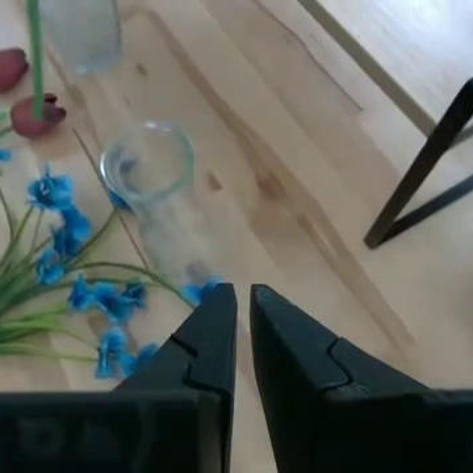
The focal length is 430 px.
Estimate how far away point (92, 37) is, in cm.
37.0
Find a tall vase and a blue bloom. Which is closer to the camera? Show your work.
Tall vase: at (83, 26), depth ~ 35.7 cm
Blue bloom: at (50, 189), depth ~ 31.3 cm
Comparison: 31.3 < 35.7
Closer: blue bloom
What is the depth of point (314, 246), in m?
0.333
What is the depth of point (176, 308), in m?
0.321
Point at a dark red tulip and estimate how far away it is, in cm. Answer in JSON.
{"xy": [4, 66], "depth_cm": 39.6}
